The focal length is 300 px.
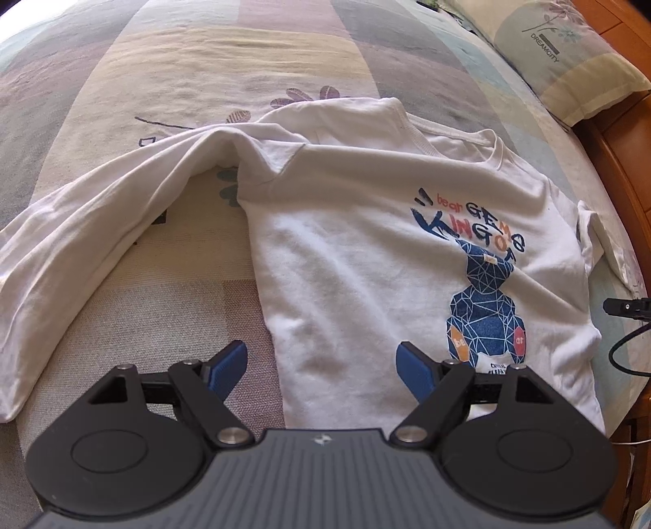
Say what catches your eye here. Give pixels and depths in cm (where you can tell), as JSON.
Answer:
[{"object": "pillow", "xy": [570, 53]}, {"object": "striped pastel bedsheet", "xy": [204, 61], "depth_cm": 26.7}, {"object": "white long-sleeved shirt", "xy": [366, 244], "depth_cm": 23.2}]

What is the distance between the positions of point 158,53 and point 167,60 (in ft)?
0.086

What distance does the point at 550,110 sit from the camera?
54.2 centimetres

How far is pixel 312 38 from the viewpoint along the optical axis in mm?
336

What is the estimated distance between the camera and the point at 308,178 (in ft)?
0.732

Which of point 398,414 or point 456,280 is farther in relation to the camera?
point 456,280

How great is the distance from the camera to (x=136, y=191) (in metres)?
0.167

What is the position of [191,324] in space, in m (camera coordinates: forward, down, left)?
(0.177, 0.032, 0.082)

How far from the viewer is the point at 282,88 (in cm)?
27.8

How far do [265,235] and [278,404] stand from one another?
0.113 m

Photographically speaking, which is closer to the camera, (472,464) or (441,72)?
(472,464)

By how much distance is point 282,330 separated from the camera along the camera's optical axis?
0.191 metres

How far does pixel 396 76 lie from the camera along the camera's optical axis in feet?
1.123

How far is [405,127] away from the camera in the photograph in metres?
0.286

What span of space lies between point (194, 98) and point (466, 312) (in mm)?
319

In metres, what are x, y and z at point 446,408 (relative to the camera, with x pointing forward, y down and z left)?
(0.070, 0.035, -0.033)

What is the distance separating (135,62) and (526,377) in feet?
1.427
